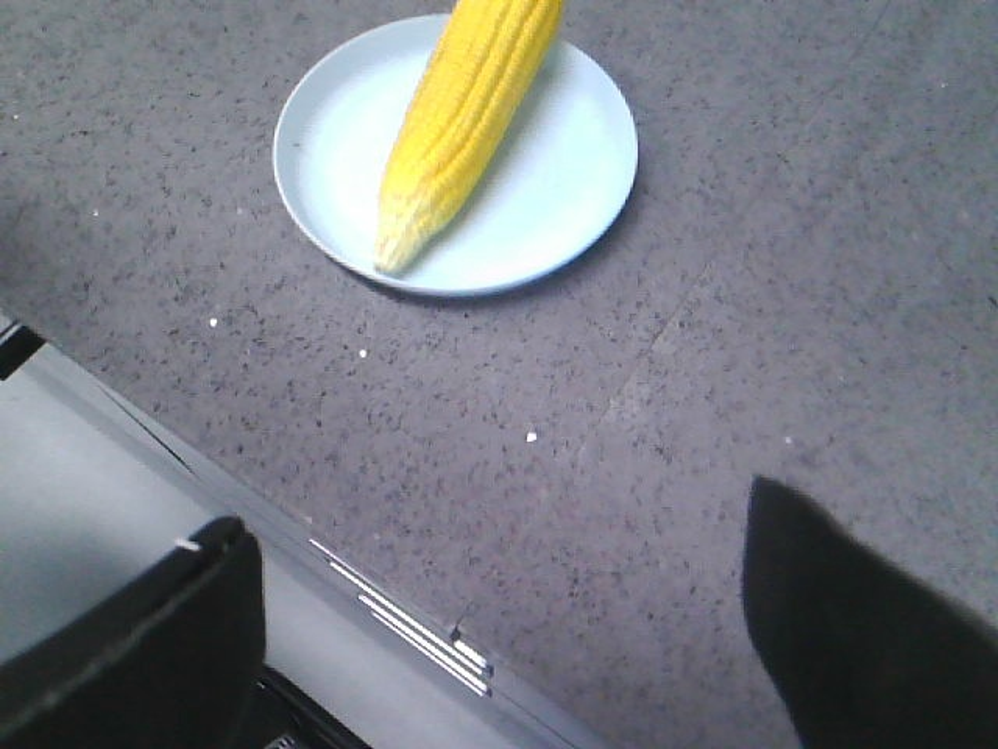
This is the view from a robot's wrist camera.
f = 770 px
Best lateral move for the gripper to line up with the plate at x=555, y=183: right.
Vertical direction in the photo, the plate at x=555, y=183 to the corn: up.
